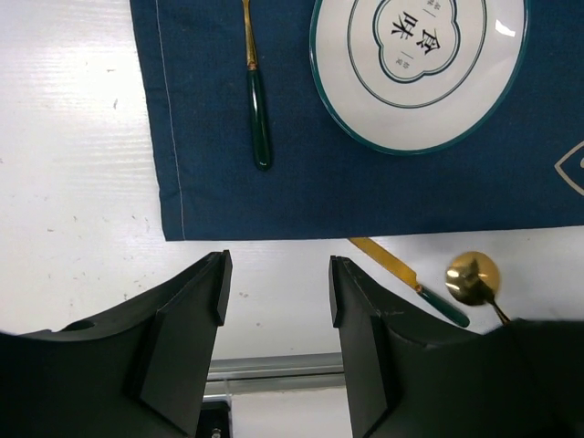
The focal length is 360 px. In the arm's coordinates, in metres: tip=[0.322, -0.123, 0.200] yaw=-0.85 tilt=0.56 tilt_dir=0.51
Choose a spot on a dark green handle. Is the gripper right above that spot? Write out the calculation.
Dark green handle: pixel (260, 136)
Spot straight below the gripper: (260, 173)
Gap right in the picture ~ 0.001 m
Gap up in the picture ~ 0.033 m
Picture right, in the arm's axes = (cos(yaw), sin(yaw)) = (cos(-0.85), sin(-0.85)) = (0.660, -0.751)
Picture up, in the arm's axes = (-sin(yaw), cos(yaw)) = (0.751, 0.660)
Move = gap right * picture right + gap up * picture up = 0.001 * (0.660, -0.751) + 0.033 * (0.751, 0.660) = (0.025, 0.021) m
Target = tip + move = (0.322, -0.123) + (0.025, 0.021) = (0.347, -0.102) m
Length of the move = sqrt(0.025**2 + 0.021**2) = 0.033 m
Lined up (within 0.02 m)? 0.033 >= 0.02, so no
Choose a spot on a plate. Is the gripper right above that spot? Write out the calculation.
Plate: pixel (411, 73)
Spot straight below the gripper: (260, 173)
Gap right in the picture ~ 0.129 m
Gap up in the picture ~ 0.085 m
Picture right, in the arm's axes = (cos(yaw), sin(yaw)) = (cos(-0.85), sin(-0.85)) = (0.660, -0.751)
Picture up, in the arm's axes = (-sin(yaw), cos(yaw)) = (0.751, 0.660)
Move = gap right * picture right + gap up * picture up = 0.129 * (0.660, -0.751) + 0.085 * (0.751, 0.660) = (0.149, -0.041) m
Target = tip + move = (0.322, -0.123) + (0.149, -0.041) = (0.471, -0.164) m
Length of the move = sqrt(0.149**2 + (-0.041)**2) = 0.155 m
Lined up (within 0.02 m)? 0.155 >= 0.02, so no
